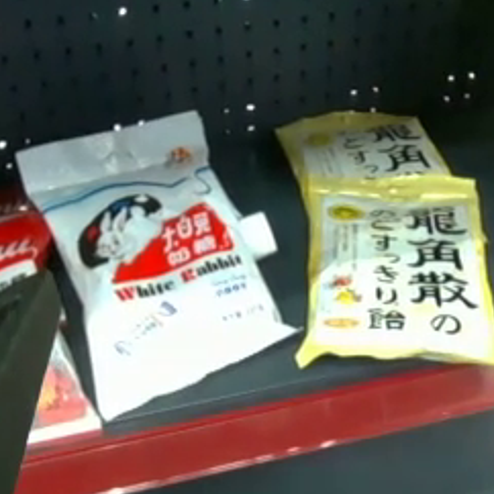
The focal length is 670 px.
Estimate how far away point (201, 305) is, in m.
0.44
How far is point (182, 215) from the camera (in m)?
0.47
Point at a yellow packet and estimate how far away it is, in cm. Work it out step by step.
Pixel: (401, 297)
Edges: (310, 272), (485, 270)
Span in the image = sqrt((485 - 310)**2 + (272 - 270)**2) = 175 px
Real span ~ 12.2 cm
Depth = focal length * real span / span in the image = 670 * 12.2 / 175 = 46.7 cm
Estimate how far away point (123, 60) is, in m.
0.54
